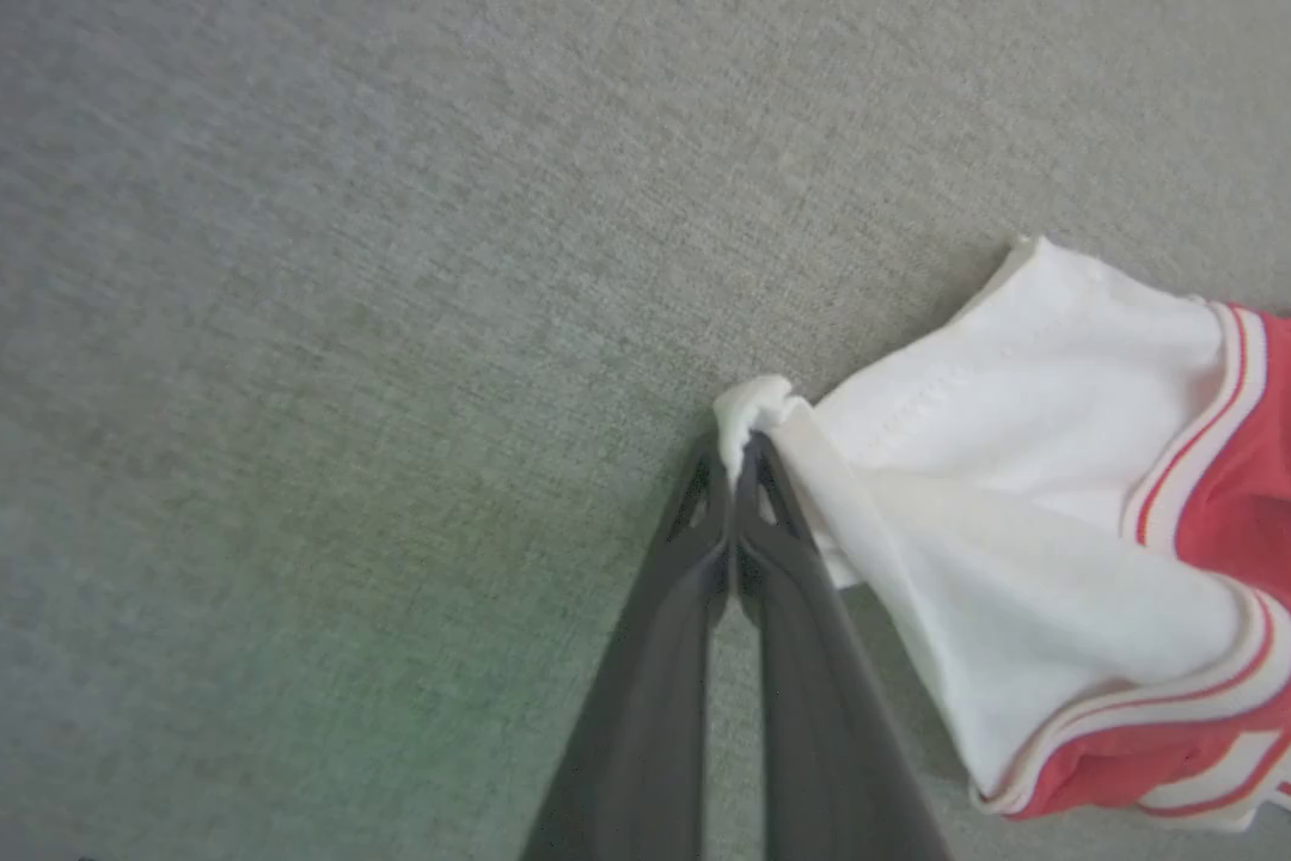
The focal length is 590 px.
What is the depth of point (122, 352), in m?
0.077
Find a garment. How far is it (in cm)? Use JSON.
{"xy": [1140, 480], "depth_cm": 13.9}
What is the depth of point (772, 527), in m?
0.086
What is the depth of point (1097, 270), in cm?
13.3
